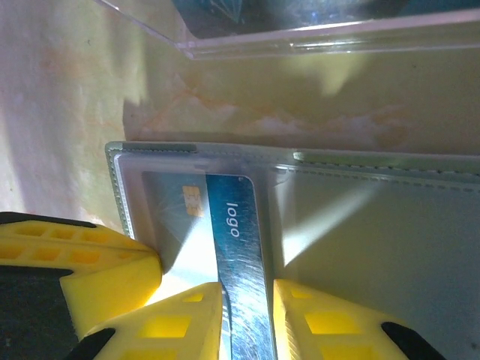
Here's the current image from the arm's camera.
How far must the end effector travel sideways and vertically to aim directly at the card at x=241, y=247, in meters? A rough figure will do. Return JSON. Use signs: + is right and up.
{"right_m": 0.00, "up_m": 0.01}

What's the along-axis gap between the gripper tips and the card at x=241, y=247, in meters? A rough figure will do. Return JSON.
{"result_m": 0.01}

